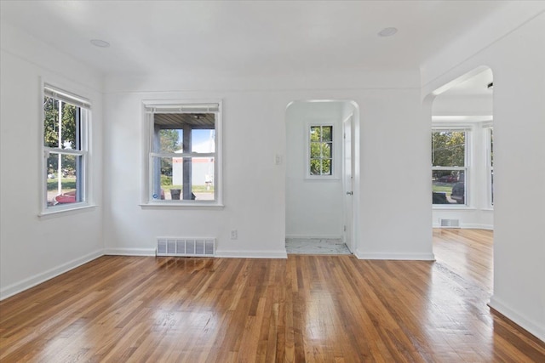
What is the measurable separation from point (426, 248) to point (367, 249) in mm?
793

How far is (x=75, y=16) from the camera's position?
2.62m

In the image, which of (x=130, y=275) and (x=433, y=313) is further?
(x=130, y=275)

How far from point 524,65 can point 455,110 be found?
12.5 ft

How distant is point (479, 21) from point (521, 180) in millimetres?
1498

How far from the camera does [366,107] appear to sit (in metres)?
4.03

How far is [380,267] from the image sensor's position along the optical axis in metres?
3.67

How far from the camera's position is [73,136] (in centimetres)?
377

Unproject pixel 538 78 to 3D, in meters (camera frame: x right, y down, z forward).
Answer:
(1.94, -0.75, 2.12)

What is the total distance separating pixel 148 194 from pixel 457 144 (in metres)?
6.28

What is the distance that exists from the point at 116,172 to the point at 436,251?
4.92 m

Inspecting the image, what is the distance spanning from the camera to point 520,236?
228cm

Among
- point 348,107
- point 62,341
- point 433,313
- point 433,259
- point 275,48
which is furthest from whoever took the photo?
point 348,107

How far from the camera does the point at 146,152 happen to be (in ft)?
13.9

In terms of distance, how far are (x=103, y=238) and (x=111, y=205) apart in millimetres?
496

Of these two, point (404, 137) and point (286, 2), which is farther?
point (404, 137)

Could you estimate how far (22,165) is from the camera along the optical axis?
2.94m

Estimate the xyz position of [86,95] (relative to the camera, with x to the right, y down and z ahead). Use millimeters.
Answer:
(-2437, -1127, 3820)

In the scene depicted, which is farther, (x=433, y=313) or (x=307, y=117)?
(x=307, y=117)

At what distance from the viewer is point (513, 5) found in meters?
2.31

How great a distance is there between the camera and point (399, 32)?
9.48 ft

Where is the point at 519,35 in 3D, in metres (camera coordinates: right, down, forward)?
(1.93, -1.15, 2.28)

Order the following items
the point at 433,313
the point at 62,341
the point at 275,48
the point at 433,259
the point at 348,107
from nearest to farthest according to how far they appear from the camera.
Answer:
the point at 62,341
the point at 433,313
the point at 275,48
the point at 433,259
the point at 348,107
